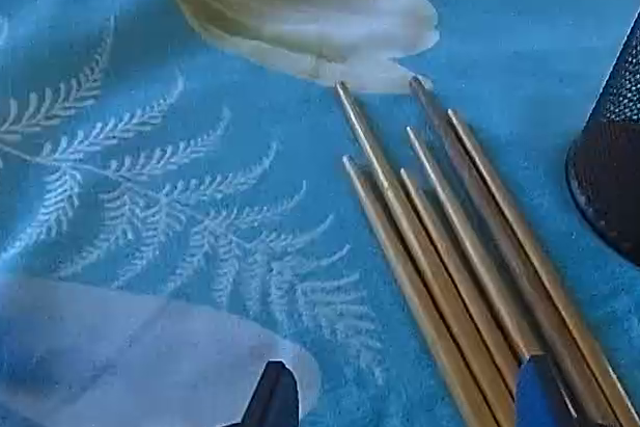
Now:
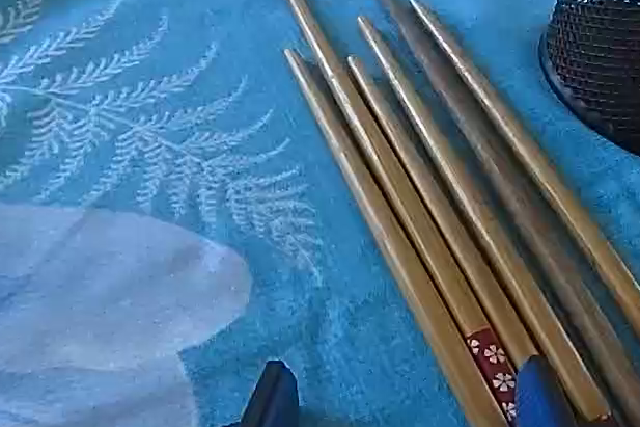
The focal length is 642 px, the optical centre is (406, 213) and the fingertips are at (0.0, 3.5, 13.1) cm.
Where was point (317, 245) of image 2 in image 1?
[377, 348]
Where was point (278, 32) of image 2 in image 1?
[334, 136]
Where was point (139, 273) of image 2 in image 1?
[219, 364]
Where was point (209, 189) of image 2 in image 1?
[278, 289]
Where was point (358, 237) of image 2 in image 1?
[412, 341]
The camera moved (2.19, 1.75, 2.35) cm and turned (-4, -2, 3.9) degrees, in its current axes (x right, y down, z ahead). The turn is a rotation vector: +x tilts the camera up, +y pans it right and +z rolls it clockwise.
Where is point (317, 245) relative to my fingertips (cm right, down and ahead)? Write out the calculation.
Match in image 1: (377, 348)
Lens distortion: small
Corrected for the turn = (377, 348) rotated by (4, 2, -3.9) degrees = (407, 303)
Parallax in x = 407 - 317 = 90 px
Pixels from centre = 407 - 406 = 1 px
Depth = (focal length * move right - pixels from centre * move ahead) / parallax = (642 * 2.19 - 1 * 2.35) / 90 = (1405.98 - 2.35) / 90 = 1403.63 / 90 = 15.6 cm
Right of the camera = (x - centre x) * depth / focal length = (317 - 406) * 15.6 / 642 = -2.2 cm
Down from the camera = (y - centre y) * depth / focal length = (245 - 213) * 15.6 / 642 = 0.8 cm
From the fingertips = (right, down, depth) - fingertips = (-2.2, 0.8, 15.6) - (0.0, 3.5, 13.1) = (-2.2, -2.7, 2.5) cm
Between the fingers? no
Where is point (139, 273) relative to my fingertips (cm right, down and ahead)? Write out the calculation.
Match in image 1: (219, 364)
Lens distortion: too large to triangulate
Estimated depth: about 14.2 cm
Right of the camera: about -6.3 cm
Down from the camera: about 1.4 cm
From the fingertips = (right, down, depth) - fingertips = (-6.3, 1.4, 14.2) - (0.0, 3.5, 13.1) = (-6.3, -2.1, 1.1) cm
Between the fingers? no
